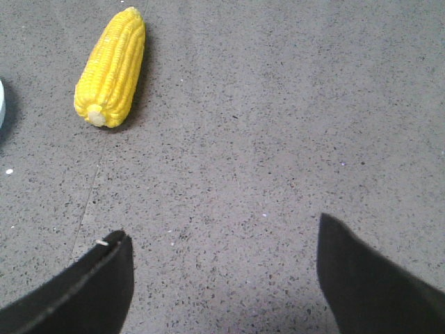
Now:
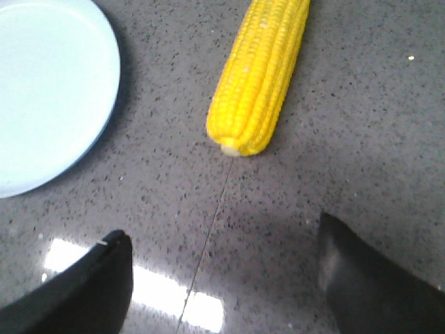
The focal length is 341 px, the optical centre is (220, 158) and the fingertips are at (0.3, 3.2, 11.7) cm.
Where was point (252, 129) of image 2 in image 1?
[112, 99]
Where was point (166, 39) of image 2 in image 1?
[45, 80]
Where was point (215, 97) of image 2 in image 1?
[80, 83]
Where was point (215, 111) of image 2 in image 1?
[80, 90]
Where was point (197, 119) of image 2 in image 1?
[74, 119]
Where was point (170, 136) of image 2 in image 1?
[51, 135]
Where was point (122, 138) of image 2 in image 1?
[10, 145]
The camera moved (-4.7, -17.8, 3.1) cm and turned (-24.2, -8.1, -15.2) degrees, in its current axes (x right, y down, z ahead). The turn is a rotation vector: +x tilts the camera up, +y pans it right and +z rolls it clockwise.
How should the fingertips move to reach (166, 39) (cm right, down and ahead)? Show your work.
Same point in image 1: (45, 80)
Lens distortion: small
With the camera's turn undone = (45, 80) rotated by (24.2, 8.1, 15.2) degrees = (120, -136)
Shift in y = -136 - 39 = -175 px
Pixels from centre = -136 - 158 = -294 px
Depth = (focal length * move down - pixels from centre * move ahead) / shift = (341 * (-17.8) - (-294) * 3.1) / (-175) = (-6069.8 - (-911.4)) / (-175) = -5158.4 / (-175) = 29.5 cm
Right of the camera = (x - centre x) * depth / focal length = (166 - 220) * 29.5 / 341 = -4.7 cm
Down from the camera = (y - centre y) * depth / focal length = (39 - 158) * 29.5 / 341 = -10.3 cm
From the fingertips = (right, down, depth) - fingertips = (-4.7, -10.3, 29.5) - (0.3, 3.2, 11.7) = (-5.0, -13.5, 17.8) cm
If I closed now, would that point be between the fingertips? no
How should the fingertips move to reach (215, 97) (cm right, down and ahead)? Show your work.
Same point in image 1: (80, 83)
Lens distortion: small
With the camera's turn undone = (80, 83) rotated by (24.2, 8.1, 15.2) degrees = (158, -123)
Shift in y = -123 - 97 = -220 px
Pixels from centre = -123 - 158 = -281 px
Depth = (focal length * move down - pixels from centre * move ahead) / shift = (341 * (-17.8) - (-281) * 3.1) / (-220) = (-6069.8 - (-871.1)) / (-220) = -5198.7 / (-220) = 23.6 cm
Right of the camera = (x - centre x) * depth / focal length = (215 - 220) * 23.6 / 341 = -0.3 cm
Down from the camera = (y - centre y) * depth / focal length = (97 - 158) * 23.6 / 341 = -4.2 cm
From the fingertips = (right, down, depth) - fingertips = (-0.3, -4.2, 23.6) - (0.3, 3.2, 11.7) = (-0.6, -7.4, 11.9) cm
If I closed now, would that point be between the fingertips? no
